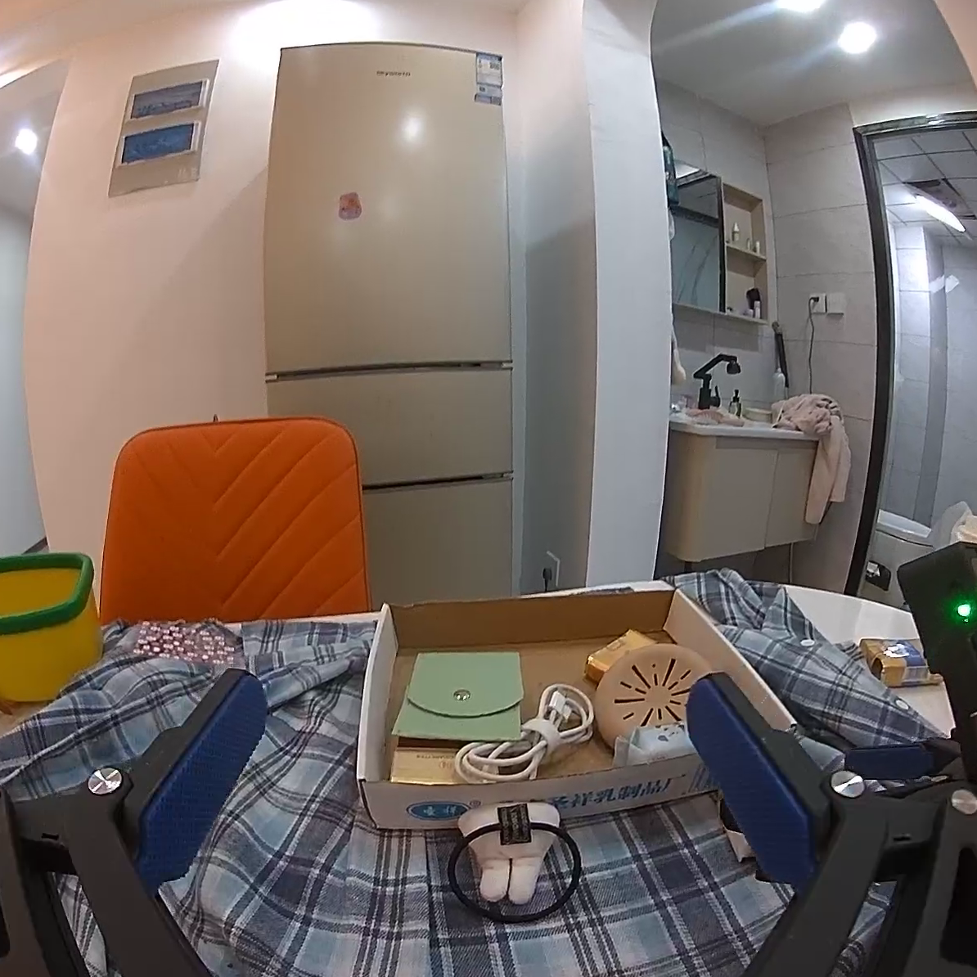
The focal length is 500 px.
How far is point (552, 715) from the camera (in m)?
0.278
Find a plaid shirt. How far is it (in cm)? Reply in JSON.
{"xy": [326, 921], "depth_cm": 16.4}
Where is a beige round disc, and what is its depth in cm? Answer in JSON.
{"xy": [645, 685], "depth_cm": 29.3}
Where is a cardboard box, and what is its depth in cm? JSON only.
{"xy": [554, 633], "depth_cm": 39.3}
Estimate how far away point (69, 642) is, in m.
0.271
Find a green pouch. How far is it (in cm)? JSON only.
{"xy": [458, 696], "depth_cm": 28.6}
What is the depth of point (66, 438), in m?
1.195
